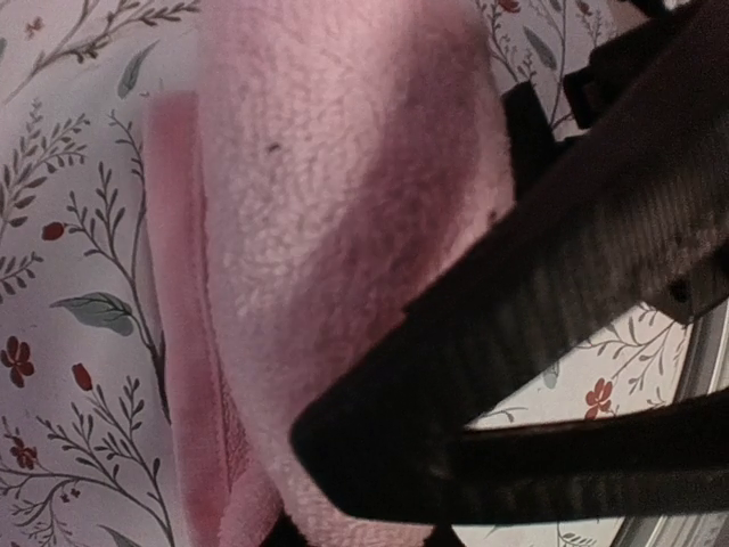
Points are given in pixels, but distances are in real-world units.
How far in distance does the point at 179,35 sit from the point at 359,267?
0.413 feet

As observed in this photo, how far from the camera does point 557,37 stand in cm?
14.6

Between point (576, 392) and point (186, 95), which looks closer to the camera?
point (186, 95)

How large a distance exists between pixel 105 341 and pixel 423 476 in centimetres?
11.1

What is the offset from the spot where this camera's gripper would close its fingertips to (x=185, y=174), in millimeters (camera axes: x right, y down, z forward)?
(-48, -77, 3)

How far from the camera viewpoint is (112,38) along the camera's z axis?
0.107 m

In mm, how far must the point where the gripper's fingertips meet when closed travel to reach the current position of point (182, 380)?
58

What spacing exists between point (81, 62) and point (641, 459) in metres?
0.182

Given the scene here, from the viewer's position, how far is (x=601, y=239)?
0.025 meters

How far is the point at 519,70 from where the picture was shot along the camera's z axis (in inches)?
5.48

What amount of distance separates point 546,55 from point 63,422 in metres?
0.241

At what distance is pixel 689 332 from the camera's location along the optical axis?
6.13 inches

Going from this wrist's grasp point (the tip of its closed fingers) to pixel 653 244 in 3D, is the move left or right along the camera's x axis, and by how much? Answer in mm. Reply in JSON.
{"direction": "right", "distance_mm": 22}

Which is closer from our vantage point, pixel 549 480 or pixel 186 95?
pixel 549 480

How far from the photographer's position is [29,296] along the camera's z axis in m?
0.098

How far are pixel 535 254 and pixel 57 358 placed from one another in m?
0.139

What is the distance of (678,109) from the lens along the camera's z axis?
0.022 meters

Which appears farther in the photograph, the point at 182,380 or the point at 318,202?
the point at 182,380

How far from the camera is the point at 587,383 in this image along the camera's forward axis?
0.139 meters

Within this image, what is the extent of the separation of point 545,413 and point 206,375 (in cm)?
12.4

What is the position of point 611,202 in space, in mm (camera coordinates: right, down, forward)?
(19, -5, 25)

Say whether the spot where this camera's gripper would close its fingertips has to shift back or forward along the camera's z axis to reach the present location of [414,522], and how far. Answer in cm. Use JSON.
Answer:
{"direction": "back", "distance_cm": 5.4}

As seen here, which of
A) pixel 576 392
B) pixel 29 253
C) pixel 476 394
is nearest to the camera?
pixel 476 394

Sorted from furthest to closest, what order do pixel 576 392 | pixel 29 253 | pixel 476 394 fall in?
1. pixel 576 392
2. pixel 29 253
3. pixel 476 394

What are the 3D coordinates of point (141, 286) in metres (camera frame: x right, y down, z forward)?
(-0.068, 0.006, 0.108)

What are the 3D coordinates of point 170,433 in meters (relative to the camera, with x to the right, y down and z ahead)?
(-0.061, 0.053, 0.107)

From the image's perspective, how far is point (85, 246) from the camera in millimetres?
104
